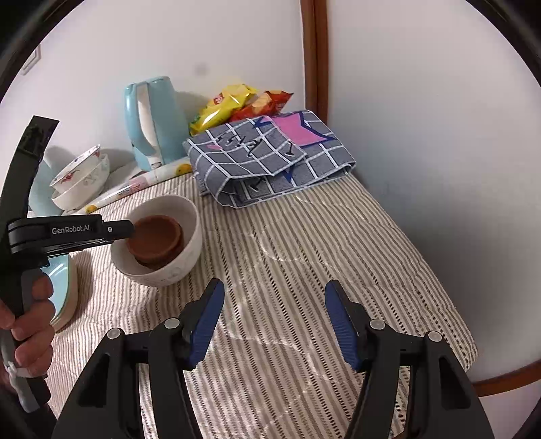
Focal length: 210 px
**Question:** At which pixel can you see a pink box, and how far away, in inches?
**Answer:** not found

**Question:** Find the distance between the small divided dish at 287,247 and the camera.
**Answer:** not in this picture

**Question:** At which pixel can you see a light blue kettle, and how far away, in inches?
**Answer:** 152,122, 12.5 inches

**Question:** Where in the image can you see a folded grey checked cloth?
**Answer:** 271,159

